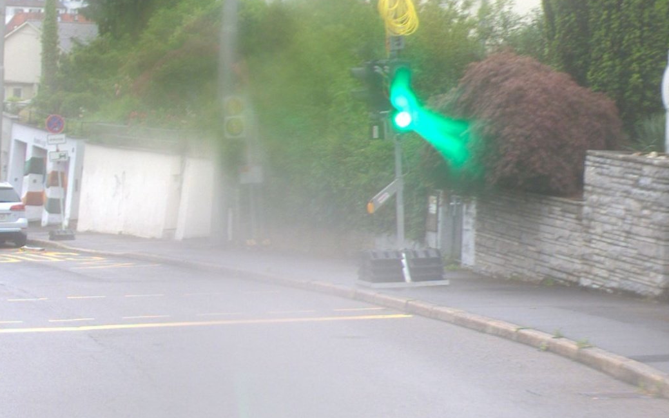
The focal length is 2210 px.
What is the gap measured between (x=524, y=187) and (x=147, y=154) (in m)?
25.0

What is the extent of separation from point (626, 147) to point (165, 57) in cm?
4086

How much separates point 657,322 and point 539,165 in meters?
6.88

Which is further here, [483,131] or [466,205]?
[466,205]

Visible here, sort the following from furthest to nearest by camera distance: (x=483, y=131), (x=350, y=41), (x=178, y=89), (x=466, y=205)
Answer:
(x=178, y=89) > (x=350, y=41) > (x=466, y=205) > (x=483, y=131)

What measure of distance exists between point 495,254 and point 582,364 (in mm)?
13213

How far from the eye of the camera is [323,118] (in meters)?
39.4

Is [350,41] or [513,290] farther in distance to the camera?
[350,41]

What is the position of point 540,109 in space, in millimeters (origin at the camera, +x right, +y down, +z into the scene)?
(2656, -1275, 28468)

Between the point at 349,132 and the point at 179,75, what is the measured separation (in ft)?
63.3

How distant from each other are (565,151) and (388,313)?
449cm

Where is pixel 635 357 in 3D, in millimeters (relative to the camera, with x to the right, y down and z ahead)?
(2434, 1191, 17800)

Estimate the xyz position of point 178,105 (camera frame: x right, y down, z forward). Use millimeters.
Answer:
(-4007, -2639, 57266)

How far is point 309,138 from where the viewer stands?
131 feet

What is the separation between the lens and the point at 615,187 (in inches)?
1046

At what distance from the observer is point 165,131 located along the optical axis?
2069 inches

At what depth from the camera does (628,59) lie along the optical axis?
1162 inches

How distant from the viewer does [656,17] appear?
96.2 ft

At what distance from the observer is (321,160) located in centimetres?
3908

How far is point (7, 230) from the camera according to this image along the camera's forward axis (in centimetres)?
4920

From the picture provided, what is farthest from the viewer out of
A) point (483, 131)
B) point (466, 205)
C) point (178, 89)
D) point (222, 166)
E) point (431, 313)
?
point (178, 89)

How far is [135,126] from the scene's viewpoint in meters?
57.0
